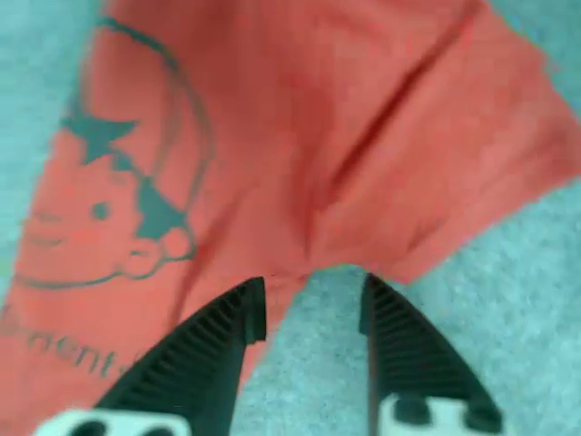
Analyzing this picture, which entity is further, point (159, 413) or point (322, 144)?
point (322, 144)

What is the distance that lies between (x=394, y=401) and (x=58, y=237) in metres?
0.20

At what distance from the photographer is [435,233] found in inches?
7.89

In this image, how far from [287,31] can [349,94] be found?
0.04 metres

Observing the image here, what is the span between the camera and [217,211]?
0.674ft

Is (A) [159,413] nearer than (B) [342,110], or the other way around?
(A) [159,413]

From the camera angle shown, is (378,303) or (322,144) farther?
(322,144)

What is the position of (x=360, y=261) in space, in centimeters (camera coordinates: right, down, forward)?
(3.6, 2.1, 20.8)

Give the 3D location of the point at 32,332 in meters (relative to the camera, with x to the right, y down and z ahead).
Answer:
(-0.146, 0.065, 0.234)

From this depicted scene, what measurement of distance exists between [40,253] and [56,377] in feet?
0.25

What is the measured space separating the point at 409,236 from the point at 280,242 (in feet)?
0.21

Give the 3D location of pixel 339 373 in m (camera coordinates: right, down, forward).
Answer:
(0.028, 0.086, 0.227)

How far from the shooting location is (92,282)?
222 mm

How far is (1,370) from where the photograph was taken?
243 millimetres

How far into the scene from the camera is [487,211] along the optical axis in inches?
7.69

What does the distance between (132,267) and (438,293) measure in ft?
0.53

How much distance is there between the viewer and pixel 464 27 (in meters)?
0.17

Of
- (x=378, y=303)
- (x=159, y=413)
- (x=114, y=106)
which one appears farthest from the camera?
(x=114, y=106)

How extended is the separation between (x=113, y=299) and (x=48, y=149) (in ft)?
0.28

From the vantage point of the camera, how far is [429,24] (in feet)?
0.57

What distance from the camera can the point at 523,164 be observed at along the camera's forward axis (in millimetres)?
187

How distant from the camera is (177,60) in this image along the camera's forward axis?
0.615ft

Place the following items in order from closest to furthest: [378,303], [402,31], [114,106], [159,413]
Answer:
1. [159,413]
2. [378,303]
3. [402,31]
4. [114,106]
